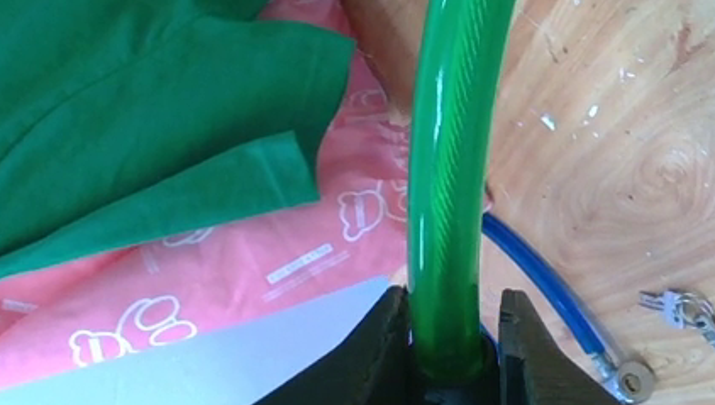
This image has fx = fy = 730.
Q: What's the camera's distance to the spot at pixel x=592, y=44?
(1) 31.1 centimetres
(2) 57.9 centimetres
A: (1) 31.1 centimetres
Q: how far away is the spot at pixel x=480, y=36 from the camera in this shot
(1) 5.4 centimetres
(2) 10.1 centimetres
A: (2) 10.1 centimetres
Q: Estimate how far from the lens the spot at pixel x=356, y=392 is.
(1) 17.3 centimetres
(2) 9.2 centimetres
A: (2) 9.2 centimetres
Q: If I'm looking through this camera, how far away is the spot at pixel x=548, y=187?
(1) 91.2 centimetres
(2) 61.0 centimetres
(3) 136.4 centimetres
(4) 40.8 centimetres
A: (4) 40.8 centimetres
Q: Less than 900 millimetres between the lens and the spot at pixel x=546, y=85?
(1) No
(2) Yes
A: (2) Yes
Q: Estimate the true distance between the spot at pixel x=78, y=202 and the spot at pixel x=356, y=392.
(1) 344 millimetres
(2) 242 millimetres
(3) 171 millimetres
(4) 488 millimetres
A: (1) 344 millimetres
